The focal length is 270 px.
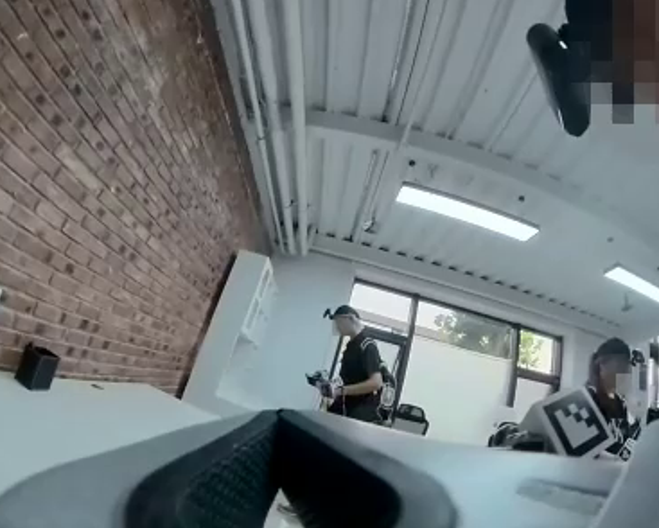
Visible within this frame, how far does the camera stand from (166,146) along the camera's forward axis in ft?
3.376

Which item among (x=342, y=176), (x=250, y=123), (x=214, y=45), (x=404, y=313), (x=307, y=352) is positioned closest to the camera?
(x=214, y=45)

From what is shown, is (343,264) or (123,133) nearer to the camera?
(123,133)

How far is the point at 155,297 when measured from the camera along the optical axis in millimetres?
1200

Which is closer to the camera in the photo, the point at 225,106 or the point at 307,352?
the point at 225,106

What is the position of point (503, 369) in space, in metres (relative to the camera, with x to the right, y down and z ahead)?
(2.432, 1.364, 3.404)

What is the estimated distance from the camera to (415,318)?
3548 millimetres

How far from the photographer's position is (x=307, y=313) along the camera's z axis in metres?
3.089

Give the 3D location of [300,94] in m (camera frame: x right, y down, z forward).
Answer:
(-0.128, -0.969, 1.429)

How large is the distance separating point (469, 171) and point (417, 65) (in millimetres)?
770

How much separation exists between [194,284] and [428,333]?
2979 mm

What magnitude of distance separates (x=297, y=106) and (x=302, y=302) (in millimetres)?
2139

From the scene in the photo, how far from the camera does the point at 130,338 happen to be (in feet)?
3.433

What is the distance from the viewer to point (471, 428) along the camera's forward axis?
120.41 inches

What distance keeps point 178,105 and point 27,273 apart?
3.143 feet

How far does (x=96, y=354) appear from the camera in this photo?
0.828 m

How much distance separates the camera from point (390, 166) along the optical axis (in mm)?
2256

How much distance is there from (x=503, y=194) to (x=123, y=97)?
263.8cm

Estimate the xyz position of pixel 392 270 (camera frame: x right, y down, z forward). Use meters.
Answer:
(0.786, 0.074, 3.453)

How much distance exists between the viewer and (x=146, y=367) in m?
1.214

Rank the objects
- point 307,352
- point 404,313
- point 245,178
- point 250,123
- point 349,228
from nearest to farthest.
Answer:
point 250,123
point 245,178
point 307,352
point 349,228
point 404,313

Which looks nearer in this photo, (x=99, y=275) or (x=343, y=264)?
(x=99, y=275)

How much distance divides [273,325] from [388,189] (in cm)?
186.0
